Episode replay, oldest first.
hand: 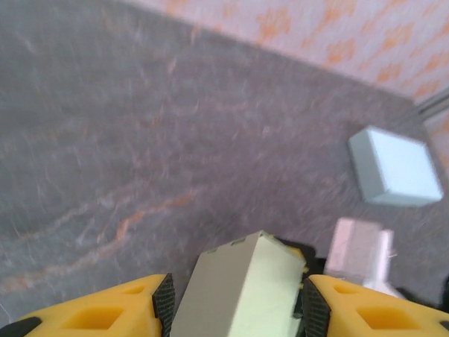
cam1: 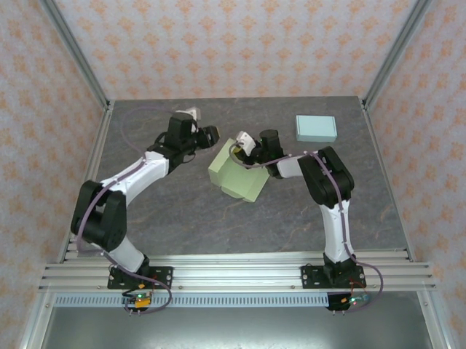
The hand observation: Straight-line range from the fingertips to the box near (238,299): 8 centimeters.
